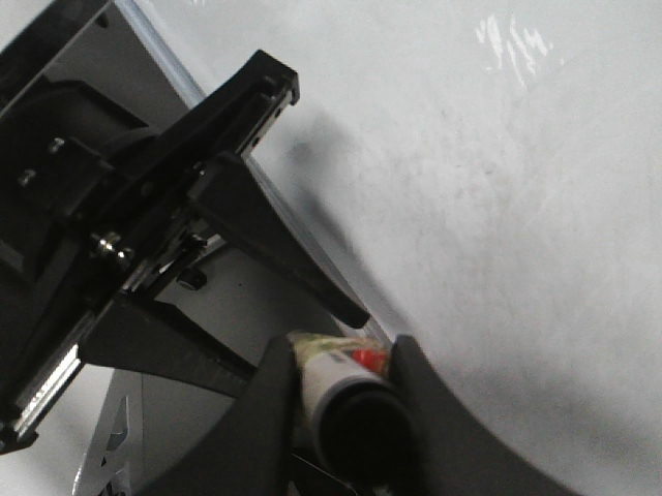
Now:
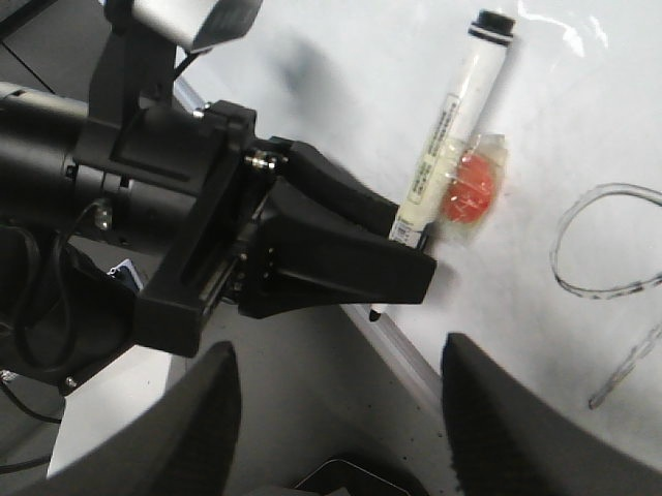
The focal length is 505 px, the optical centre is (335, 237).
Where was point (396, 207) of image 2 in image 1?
moved
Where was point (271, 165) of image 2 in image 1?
moved
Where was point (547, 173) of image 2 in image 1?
[532, 152]
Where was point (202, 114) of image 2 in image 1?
moved
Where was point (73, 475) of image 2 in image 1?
on the gripper
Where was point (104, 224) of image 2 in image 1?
moved
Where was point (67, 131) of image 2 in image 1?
moved
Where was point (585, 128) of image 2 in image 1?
[574, 108]
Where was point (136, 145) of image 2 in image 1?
moved
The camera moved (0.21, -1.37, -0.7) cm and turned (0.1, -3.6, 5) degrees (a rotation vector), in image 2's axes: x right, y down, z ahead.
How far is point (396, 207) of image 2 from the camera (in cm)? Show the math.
In image 1: it moved, so can't triangulate
Depth ≈ 23.1 cm
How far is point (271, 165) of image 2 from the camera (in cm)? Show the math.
In image 1: it moved, so can't triangulate
Depth ≈ 19.6 cm
